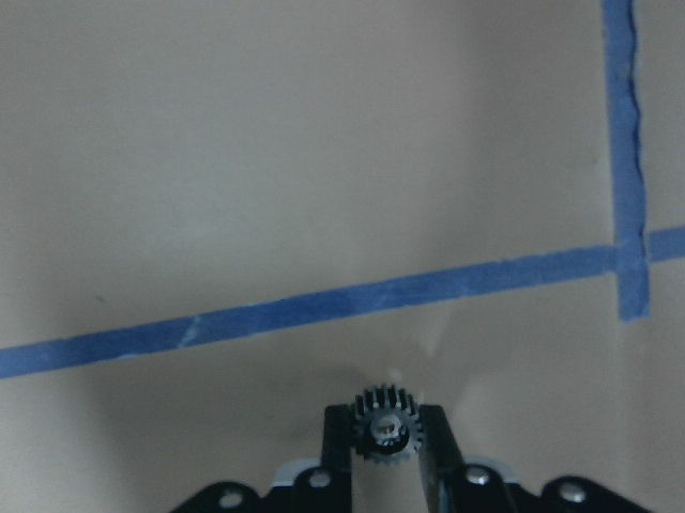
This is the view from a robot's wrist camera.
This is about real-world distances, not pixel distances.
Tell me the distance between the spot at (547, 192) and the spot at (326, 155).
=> 0.066 m
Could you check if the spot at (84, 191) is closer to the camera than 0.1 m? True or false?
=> False
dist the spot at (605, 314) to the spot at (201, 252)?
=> 0.128 m
